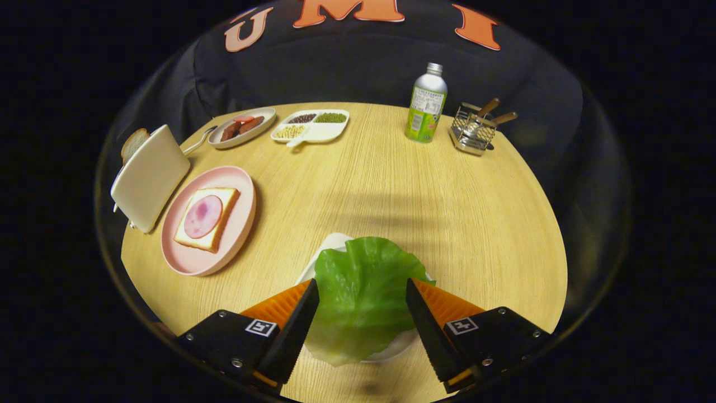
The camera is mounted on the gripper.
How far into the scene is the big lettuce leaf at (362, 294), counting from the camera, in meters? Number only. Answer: 0.139
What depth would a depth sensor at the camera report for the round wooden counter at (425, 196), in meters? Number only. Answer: 0.253
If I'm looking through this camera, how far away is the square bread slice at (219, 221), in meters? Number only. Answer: 0.197
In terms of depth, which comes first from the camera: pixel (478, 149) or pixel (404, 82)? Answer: pixel (478, 149)
